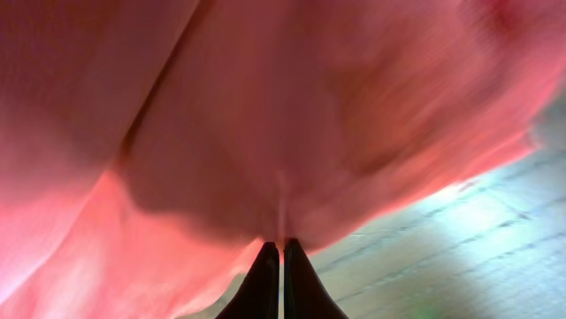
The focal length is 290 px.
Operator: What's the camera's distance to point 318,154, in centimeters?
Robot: 9
